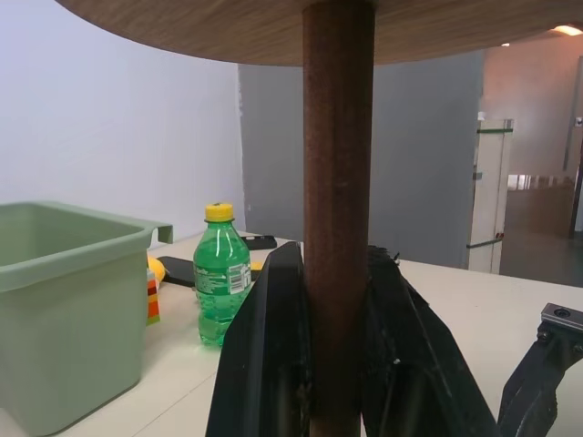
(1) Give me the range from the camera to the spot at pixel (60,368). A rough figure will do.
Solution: ~27 centimetres
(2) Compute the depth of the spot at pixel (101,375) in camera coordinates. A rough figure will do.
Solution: ~30 centimetres
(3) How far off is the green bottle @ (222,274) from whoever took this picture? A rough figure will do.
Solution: ~37 centimetres
